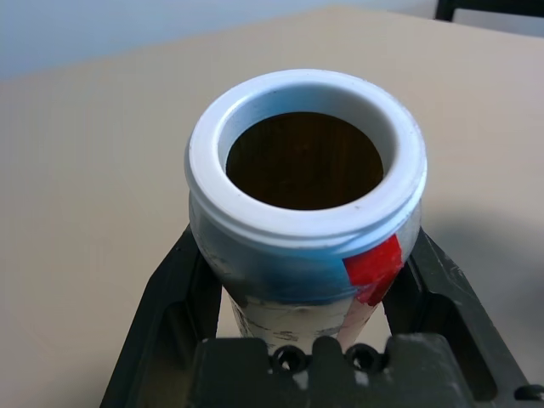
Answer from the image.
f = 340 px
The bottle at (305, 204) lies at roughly 0.113 meters from the camera.
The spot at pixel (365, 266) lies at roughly 0.069 meters from the camera.
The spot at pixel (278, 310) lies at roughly 0.078 meters from the camera.
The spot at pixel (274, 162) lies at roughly 0.101 meters from the camera.
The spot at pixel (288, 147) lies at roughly 0.099 meters from the camera.
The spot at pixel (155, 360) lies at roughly 0.069 meters from the camera.
